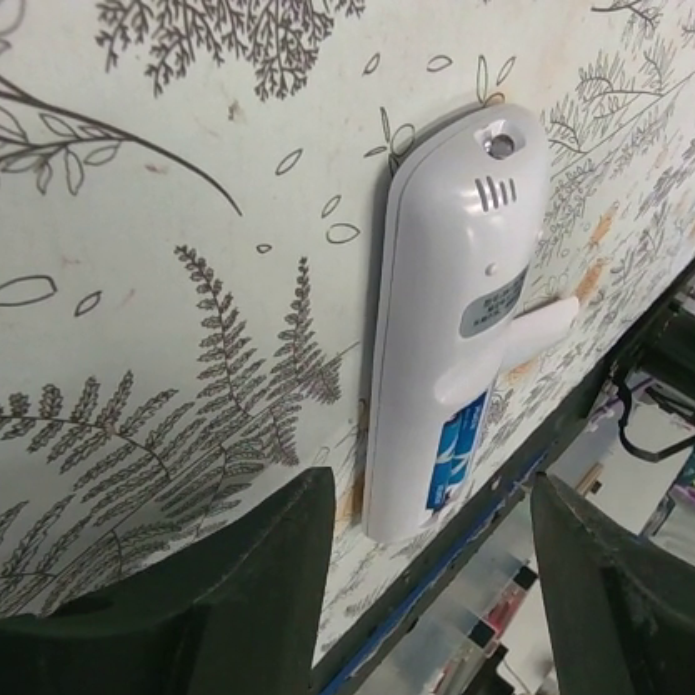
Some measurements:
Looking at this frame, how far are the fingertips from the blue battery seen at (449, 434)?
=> About 3.6 cm
